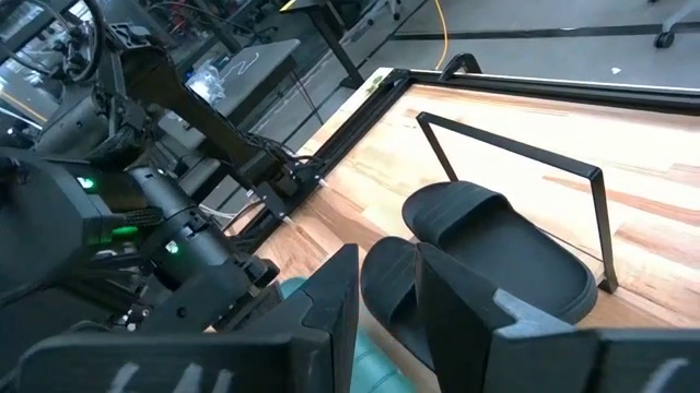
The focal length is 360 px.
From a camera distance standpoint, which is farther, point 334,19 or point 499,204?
point 334,19

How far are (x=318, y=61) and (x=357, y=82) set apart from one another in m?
1.160

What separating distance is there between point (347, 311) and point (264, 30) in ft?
13.634

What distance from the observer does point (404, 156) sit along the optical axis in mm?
662

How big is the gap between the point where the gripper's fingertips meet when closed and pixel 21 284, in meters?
0.223

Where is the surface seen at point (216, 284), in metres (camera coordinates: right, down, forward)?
(-0.099, 0.062, 0.251)

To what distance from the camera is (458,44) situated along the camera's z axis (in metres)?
2.634

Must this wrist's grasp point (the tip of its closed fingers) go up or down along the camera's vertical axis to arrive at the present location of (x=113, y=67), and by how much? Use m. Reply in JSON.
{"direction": "up", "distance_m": 0.134}

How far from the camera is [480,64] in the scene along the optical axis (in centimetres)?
230.1

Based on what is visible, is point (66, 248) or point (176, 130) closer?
point (66, 248)

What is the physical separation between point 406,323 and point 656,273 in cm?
24.4

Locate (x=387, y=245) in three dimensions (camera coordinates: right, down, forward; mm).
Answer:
(38, 59, 438)

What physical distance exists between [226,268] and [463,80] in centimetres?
59.7

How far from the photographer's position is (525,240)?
0.355 metres

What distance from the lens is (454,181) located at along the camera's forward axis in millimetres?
426

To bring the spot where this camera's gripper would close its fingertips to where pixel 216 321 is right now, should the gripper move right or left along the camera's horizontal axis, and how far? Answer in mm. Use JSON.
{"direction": "left", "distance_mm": 111}

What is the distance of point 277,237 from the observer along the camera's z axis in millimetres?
727

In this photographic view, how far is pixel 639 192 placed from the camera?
0.391 metres

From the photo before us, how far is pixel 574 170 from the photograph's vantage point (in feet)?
0.804

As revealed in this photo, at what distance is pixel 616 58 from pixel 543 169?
1.708 m

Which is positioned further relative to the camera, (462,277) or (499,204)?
(499,204)

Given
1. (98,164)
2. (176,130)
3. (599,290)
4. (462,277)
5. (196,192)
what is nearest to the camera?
(462,277)

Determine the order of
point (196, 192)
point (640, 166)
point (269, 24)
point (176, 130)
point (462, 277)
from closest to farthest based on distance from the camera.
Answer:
point (462, 277)
point (640, 166)
point (196, 192)
point (176, 130)
point (269, 24)

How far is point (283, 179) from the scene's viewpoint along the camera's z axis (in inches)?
29.02

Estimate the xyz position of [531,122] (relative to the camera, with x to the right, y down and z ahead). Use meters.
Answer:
(0.266, -0.113, 0.542)

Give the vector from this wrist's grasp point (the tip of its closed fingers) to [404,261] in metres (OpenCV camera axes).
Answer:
(0.040, 0.051, 0.274)

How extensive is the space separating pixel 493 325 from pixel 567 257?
12.32 inches
